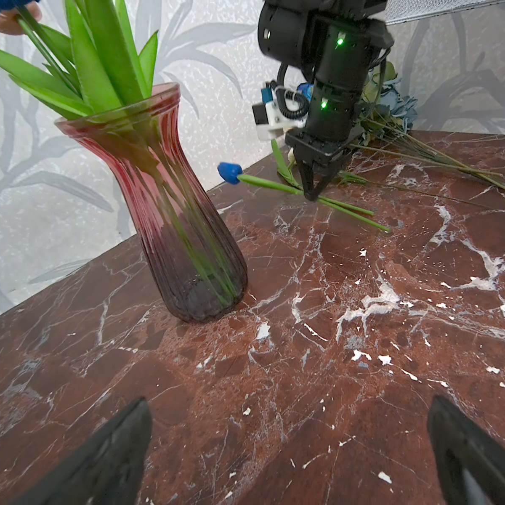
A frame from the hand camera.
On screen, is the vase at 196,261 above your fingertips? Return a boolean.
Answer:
True.
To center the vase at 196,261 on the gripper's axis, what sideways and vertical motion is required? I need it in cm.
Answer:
It's 9.2 centimeters left and 5.2 centimeters down in the gripper's frame.
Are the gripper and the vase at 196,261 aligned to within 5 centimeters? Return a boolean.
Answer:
False
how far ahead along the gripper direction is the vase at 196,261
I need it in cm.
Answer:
Around 19.6 centimeters forward.
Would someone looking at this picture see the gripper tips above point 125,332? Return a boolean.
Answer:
False.
